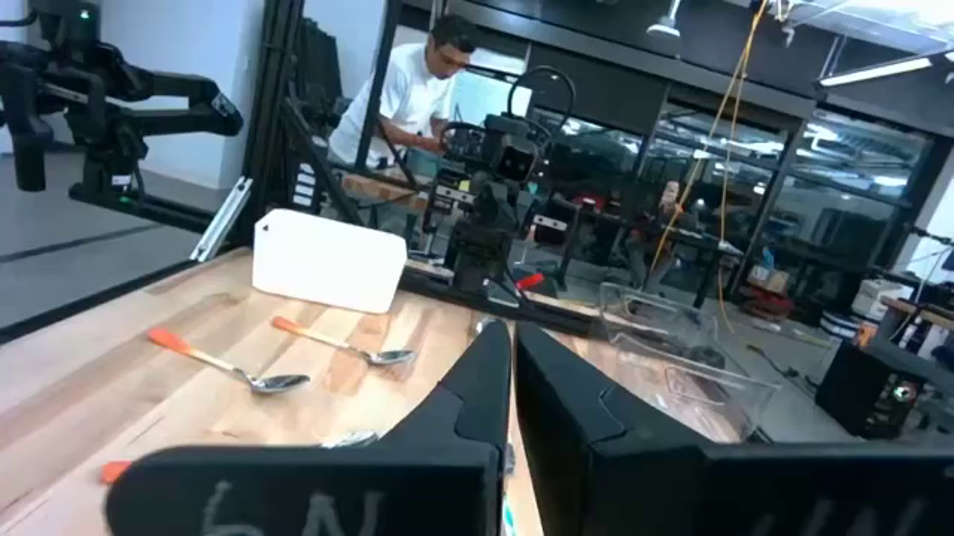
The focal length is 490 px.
> What's the straight-line gap from fingertip to the spoon at (266, 386)? A rough figure will do. Reply in plain English.
I'd put it at 340 millimeters.
